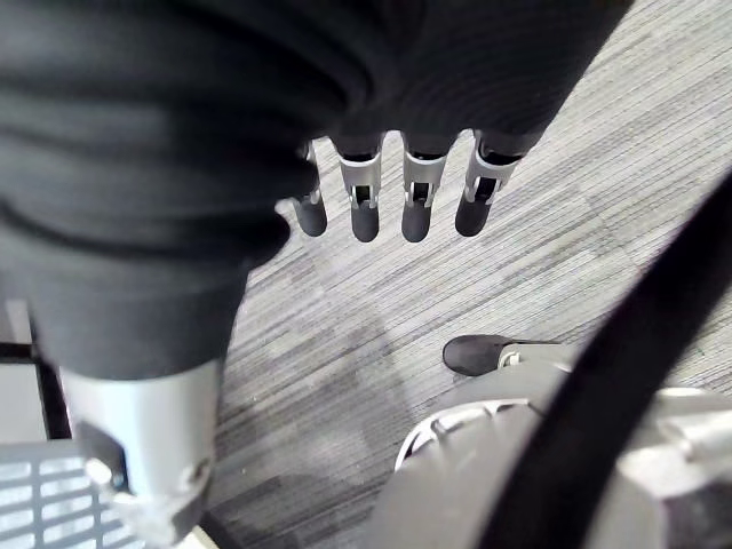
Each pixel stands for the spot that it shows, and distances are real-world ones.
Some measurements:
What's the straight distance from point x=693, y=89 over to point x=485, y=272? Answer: About 44.4 cm apart.
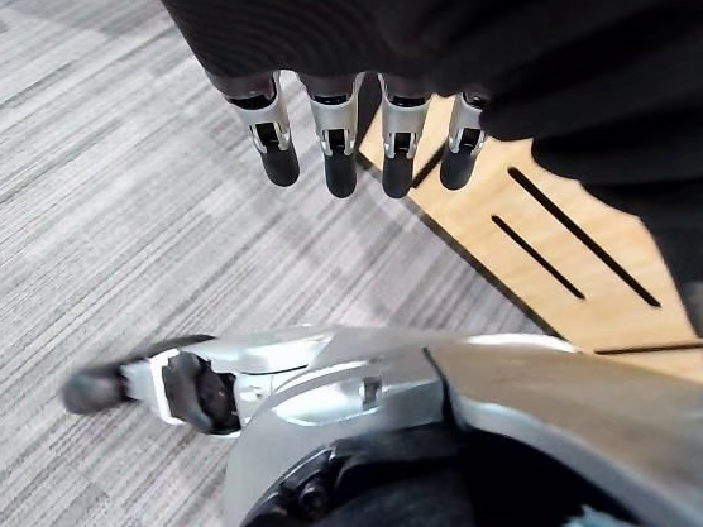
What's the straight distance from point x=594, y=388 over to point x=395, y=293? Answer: About 58.4 cm apart.
